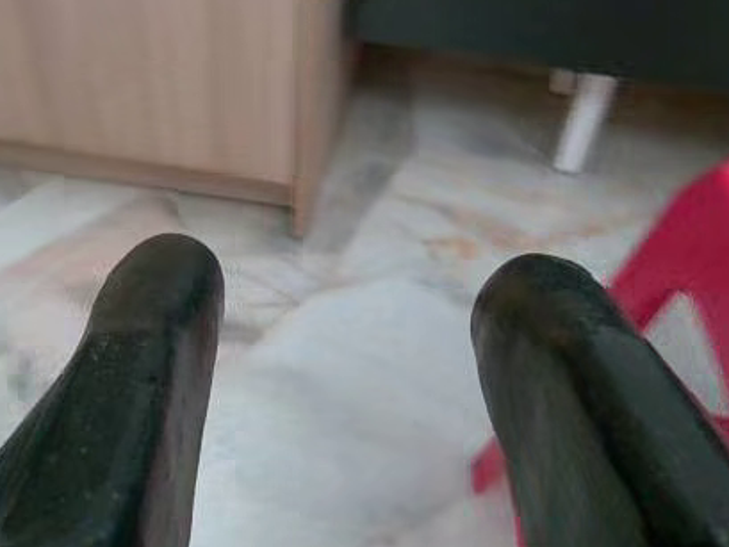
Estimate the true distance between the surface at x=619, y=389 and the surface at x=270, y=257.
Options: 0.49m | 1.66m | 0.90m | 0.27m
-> 0.90m
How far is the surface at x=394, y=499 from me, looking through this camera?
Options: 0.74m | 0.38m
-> 0.74m
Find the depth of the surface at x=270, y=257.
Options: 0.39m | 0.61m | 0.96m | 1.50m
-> 0.96m
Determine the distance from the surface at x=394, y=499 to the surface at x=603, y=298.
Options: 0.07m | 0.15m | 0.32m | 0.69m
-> 0.69m
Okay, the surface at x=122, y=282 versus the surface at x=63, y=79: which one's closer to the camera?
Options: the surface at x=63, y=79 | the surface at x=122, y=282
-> the surface at x=122, y=282
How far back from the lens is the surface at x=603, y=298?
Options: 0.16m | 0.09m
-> 0.09m
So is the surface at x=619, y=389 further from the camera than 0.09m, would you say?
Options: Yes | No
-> No
